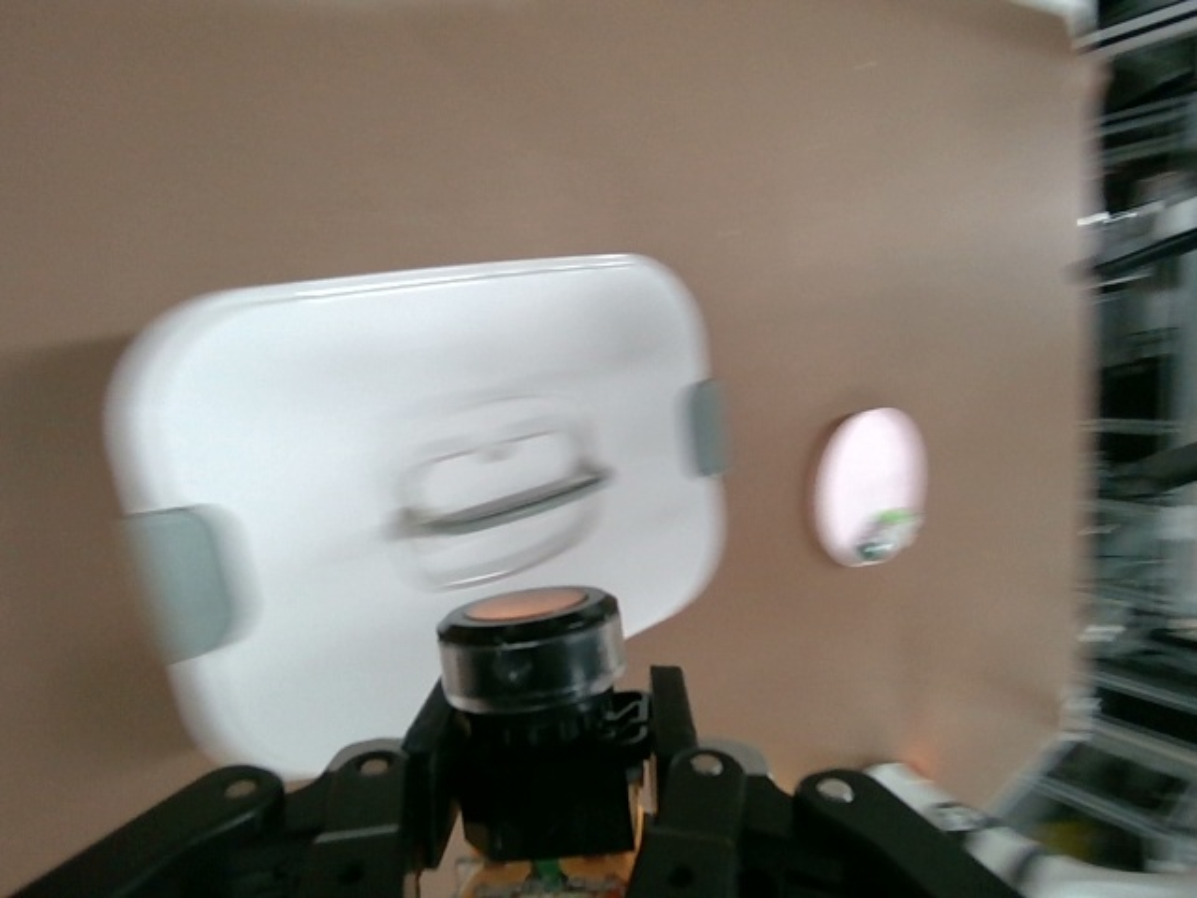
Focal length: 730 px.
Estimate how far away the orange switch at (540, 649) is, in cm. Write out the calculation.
True size ≈ 3.4 cm
Endpoints: (440, 661), (624, 640)
Size in the image = √((624 − 440)² + (661 − 640)²) = 185 px
Depth = focal length × true size / size in the image = 730 × 3.4 / 185 = 13.4 cm
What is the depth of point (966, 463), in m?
1.00
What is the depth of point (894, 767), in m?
0.93
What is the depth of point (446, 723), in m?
0.14
